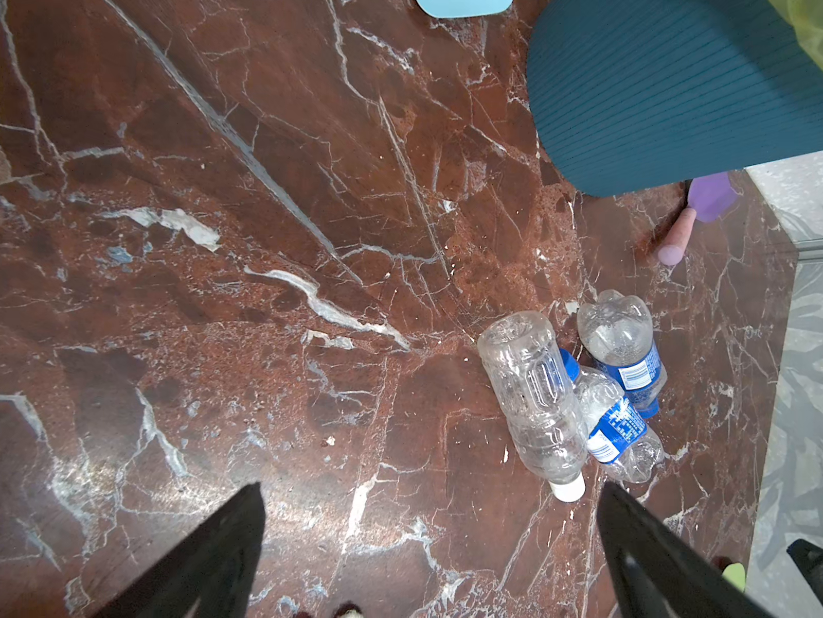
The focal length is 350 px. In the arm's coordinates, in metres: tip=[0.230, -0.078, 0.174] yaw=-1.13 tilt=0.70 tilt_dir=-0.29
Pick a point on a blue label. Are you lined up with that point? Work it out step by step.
Blue label: pixel (622, 426)
Spot straight below the gripper: (307, 394)
Error right in the image ≈ 0.282 m
Error up in the image ≈ -0.049 m
Image right, in the arm's axes = (cos(yaw), sin(yaw)) = (cos(-1.13), sin(-1.13)) = (0.427, -0.904)
Image up, in the arm's axes = (-sin(yaw), cos(yaw)) = (0.904, 0.427)
Move = error right × image right + error up × image up = 0.282 × (0.427, -0.904) + (-0.049) × (0.904, 0.427) = (0.076, -0.276) m
New position = tip + move = (0.230, -0.078) + (0.076, -0.276) = (0.306, -0.354) m
Length of the move = √(0.076² + (-0.276)²) = 0.286 m
Lined up (within 0.02 m)? 0.286 ≥ 0.02, so no
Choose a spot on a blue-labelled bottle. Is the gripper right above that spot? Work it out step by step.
Blue-labelled bottle: pixel (615, 327)
Spot straight below the gripper: (307, 394)
Error right in the image ≈ 0.252 m
Error up in the image ≈ 0.040 m
Image right, in the arm's axes = (cos(yaw), sin(yaw)) = (cos(-1.13), sin(-1.13)) = (0.427, -0.904)
Image up, in the arm's axes = (-sin(yaw), cos(yaw)) = (0.904, 0.427)
Move = error right × image right + error up × image up = 0.252 × (0.427, -0.904) + 0.040 × (0.904, 0.427) = (0.144, -0.211) m
New position = tip + move = (0.230, -0.078) + (0.144, -0.211) = (0.374, -0.289) m
Length of the move = √(0.144² + (-0.211)²) = 0.255 m
Lined up (within 0.02 m)? 0.255 ≥ 0.02, so no
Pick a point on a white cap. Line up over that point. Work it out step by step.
White cap: pixel (567, 492)
Spot straight below the gripper: (307, 394)
Error right in the image ≈ 0.213 m
Error up in the image ≈ -0.095 m
Image right, in the arm's axes = (cos(yaw), sin(yaw)) = (cos(-1.13), sin(-1.13)) = (0.427, -0.904)
Image up, in the arm's axes = (-sin(yaw), cos(yaw)) = (0.904, 0.427)
Move = error right × image right + error up × image up = 0.213 × (0.427, -0.904) + (-0.095) × (0.904, 0.427) = (0.005, -0.233) m
New position = tip + move = (0.230, -0.078) + (0.005, -0.233) = (0.235, -0.311) m
Length of the move = √(0.005² + (-0.233)²) = 0.233 m
Lined up to begin with (within 0.02 m)? 0.233 ≥ 0.02, so no
